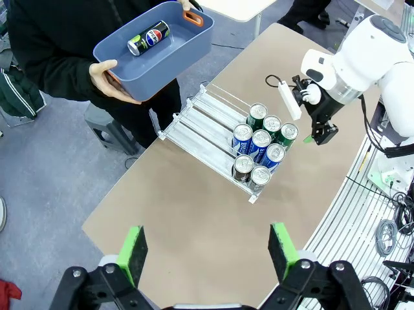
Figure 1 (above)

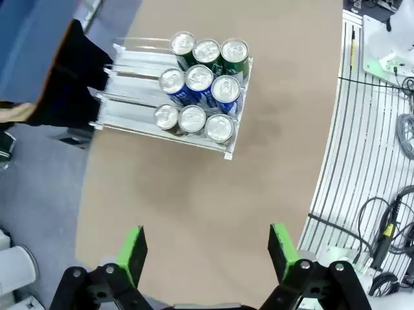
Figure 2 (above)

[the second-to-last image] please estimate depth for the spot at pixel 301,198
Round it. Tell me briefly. Its depth is about 27 inches.
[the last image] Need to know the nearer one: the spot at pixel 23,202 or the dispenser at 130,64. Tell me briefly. Pretty sure it's the dispenser at 130,64.
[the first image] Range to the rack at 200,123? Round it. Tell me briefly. The depth is 31 inches.
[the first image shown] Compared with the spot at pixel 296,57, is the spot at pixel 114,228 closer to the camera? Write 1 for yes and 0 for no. 1
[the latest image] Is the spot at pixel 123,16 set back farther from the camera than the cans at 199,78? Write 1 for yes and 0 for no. 1
